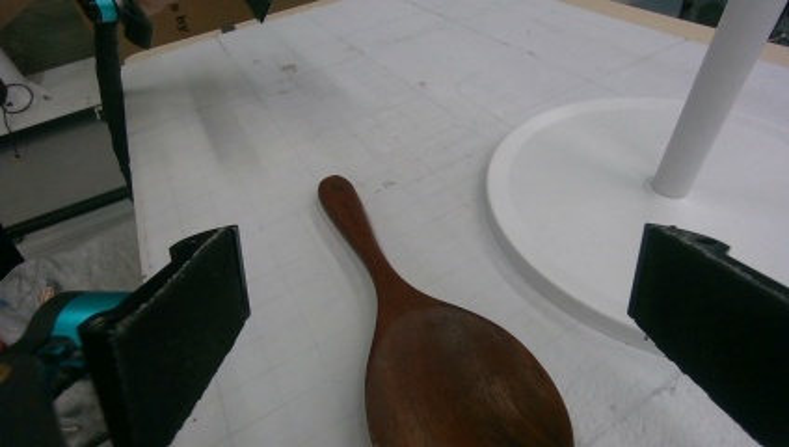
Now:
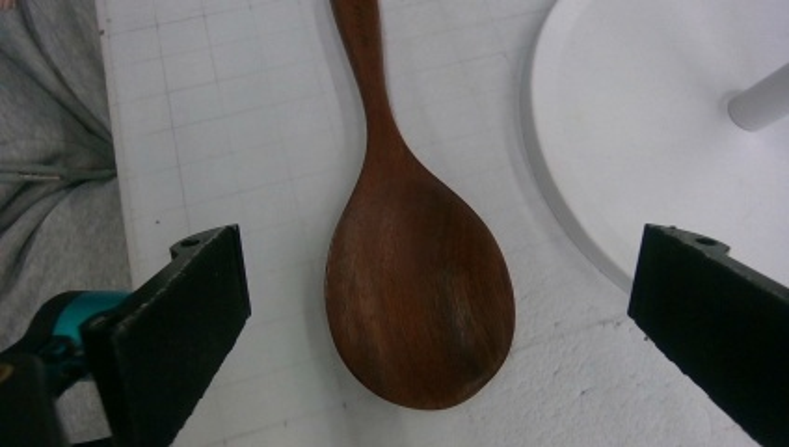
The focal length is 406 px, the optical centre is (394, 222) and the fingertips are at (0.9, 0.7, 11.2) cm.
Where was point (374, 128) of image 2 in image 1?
[379, 279]
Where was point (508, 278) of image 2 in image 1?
[543, 368]
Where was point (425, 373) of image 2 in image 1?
out of view
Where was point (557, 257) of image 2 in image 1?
[581, 343]
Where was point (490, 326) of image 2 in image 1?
[546, 423]
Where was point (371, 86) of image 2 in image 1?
[368, 250]
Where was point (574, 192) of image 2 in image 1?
[566, 280]
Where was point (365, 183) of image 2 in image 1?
[382, 325]
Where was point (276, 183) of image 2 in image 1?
[303, 352]
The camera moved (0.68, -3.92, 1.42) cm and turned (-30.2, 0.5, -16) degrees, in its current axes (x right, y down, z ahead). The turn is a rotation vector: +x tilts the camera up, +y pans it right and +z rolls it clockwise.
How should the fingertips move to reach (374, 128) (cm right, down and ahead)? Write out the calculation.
Same point in image 1: (379, 279)
Lens distortion: small
Without the rotation = (379, 279) rotated by (30.2, -0.5, 16) degrees = (390, 52)
Shift in y = 52 − 128 = -76 px
Pixels from centre = 52 − 222 = -170 px
Depth = (focal length × move down − pixels from centre × move ahead) ÷ shift = (406 × (-3.92) − (-170) × 1.42) ÷ (-76) = (-1591.52 − (-241.4)) ÷ (-76) = -1350.12 ÷ (-76) = 17.8 cm
Right of the camera = (x − centre x) × depth ÷ focal length = (374 − 394) × 17.8 ÷ 406 = -0.9 cm
Down from the camera = (y − centre y) × depth ÷ focal length = (128 − 222) × 17.8 ÷ 406 = -4.1 cm
From the fingertips = (right, down, depth) − fingertips = (-0.9, -4.1, 17.8) − (0.9, 0.7, 11.2) = (-1.8, -4.8, 6.6) cm
Between the fingers? no
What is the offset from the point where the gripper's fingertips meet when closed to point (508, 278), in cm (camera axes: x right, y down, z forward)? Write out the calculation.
Same point in image 1: (543, 368)
Lens distortion: small
Without the rotation = (543, 368) rotated by (30.2, -0.5, 16) degrees = (516, 182)
Shift in y = 182 − 278 = -96 px
Pixels from centre = 182 − 222 = -40 px
Depth = (focal length × move down − pixels from centre × move ahead) ÷ shift = (406 × (-3.92) − (-40) × 1.42) ÷ (-96) = (-1591.52 − (-56.8)) ÷ (-96) = -1534.72 ÷ (-96) = 16.0 cm
Right of the camera = (x − centre x) × depth ÷ focal length = (508 − 394) × 16.0 ÷ 406 = 4.5 cm
Down from the camera = (y − centre y) × depth ÷ focal length = (278 − 222) × 16.0 ÷ 406 = 2.2 cm
From the fingertips = (right, down, depth) − fingertips = (4.5, 2.2, 16.0) − (0.9, 0.7, 11.2) = (3.6, 1.5, 4.8) cm
Between the fingers? no
